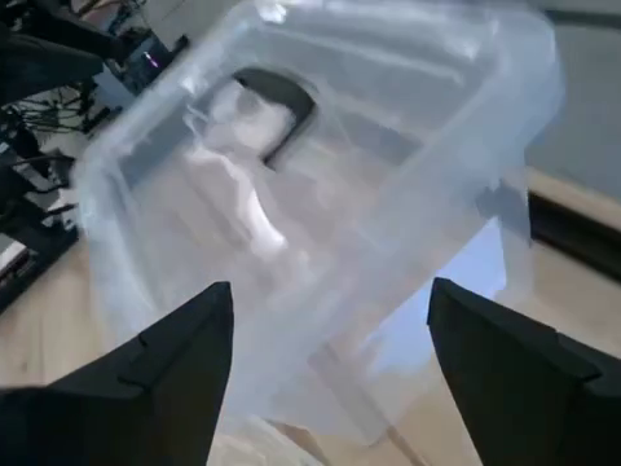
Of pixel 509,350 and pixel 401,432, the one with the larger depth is pixel 401,432.
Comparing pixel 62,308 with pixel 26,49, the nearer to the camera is pixel 26,49.
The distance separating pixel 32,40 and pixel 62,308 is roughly 352 millimeters.
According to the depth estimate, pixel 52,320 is 511 millimeters from the camera.
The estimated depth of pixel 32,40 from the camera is 275 millimeters.
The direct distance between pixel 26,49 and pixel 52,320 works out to 358 millimeters.
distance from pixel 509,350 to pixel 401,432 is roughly 193 millimeters
